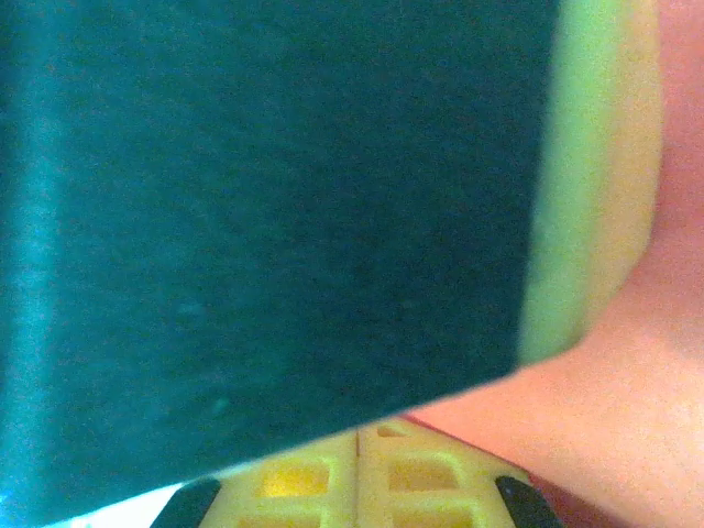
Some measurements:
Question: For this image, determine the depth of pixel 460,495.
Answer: 0.060 m

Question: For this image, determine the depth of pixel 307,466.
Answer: 0.071 m

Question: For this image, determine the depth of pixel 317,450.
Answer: 0.072 m

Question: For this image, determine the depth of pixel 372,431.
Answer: 0.078 m

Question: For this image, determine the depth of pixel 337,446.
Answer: 0.073 m

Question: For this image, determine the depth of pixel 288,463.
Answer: 0.072 m

